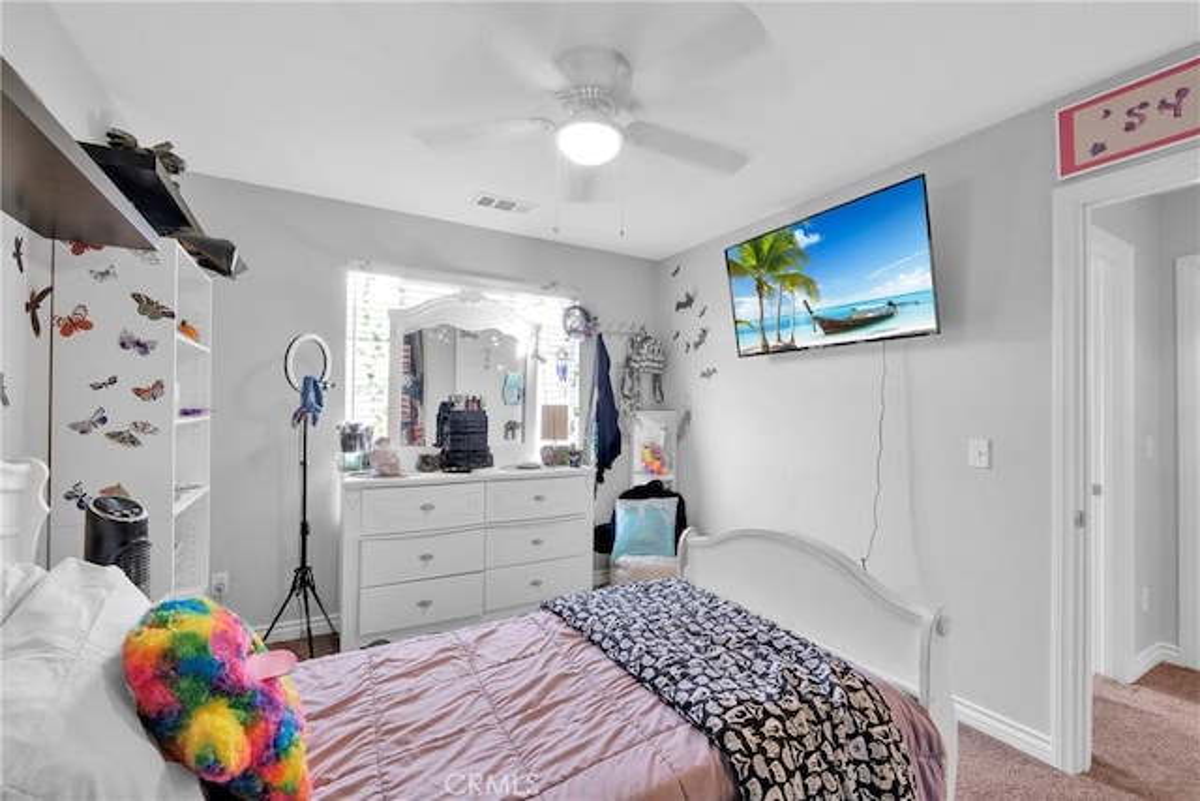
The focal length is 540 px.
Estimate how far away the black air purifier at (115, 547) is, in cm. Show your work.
Edges: (137, 501), (138, 588)
Real size ≈ 23.4 cm
Size in the image = sqrt((138 - 137)^2 + (588 - 501)^2) = 87 px
Depth = focal length * real size / size in the image = 540 * 23.4 / 87 = 145.2 cm
